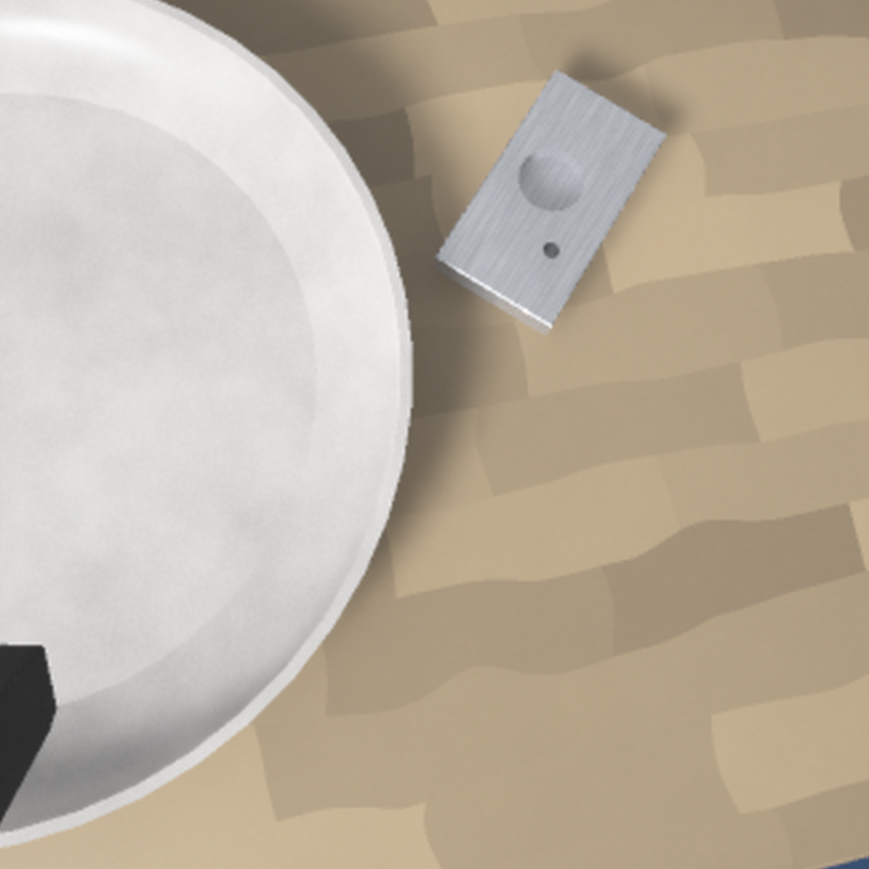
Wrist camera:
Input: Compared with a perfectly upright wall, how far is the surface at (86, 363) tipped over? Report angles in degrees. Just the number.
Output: 90
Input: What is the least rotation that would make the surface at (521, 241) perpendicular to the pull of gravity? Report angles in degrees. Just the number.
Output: 0
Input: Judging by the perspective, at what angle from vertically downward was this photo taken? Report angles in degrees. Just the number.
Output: 7
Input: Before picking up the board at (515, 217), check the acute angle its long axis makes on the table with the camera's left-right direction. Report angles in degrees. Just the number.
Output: 59
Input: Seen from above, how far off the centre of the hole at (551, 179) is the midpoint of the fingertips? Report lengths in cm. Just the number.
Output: 13.3
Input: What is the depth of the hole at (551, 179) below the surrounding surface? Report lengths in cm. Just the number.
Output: 0.8
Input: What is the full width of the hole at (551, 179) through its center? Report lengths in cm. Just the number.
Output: 2.1
